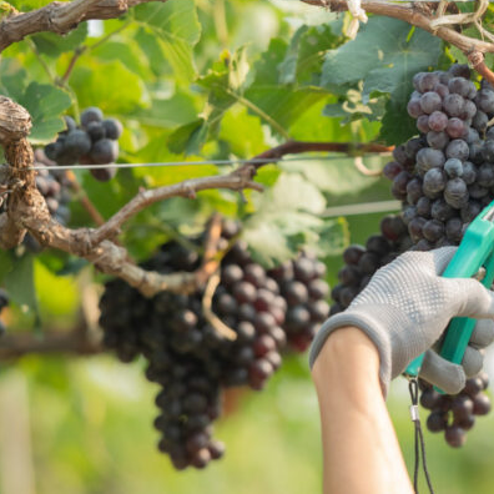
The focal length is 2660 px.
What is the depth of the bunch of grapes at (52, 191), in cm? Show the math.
Opposite edges: (42, 150), (57, 221)
Actual size ≈ 6.4 cm
Size in the image = sqrt((57 - 42)^2 + (221 - 150)^2) = 73 px
Depth = focal length * actual size / size in the image = 2660 * 6.4 / 73 = 233.2 cm
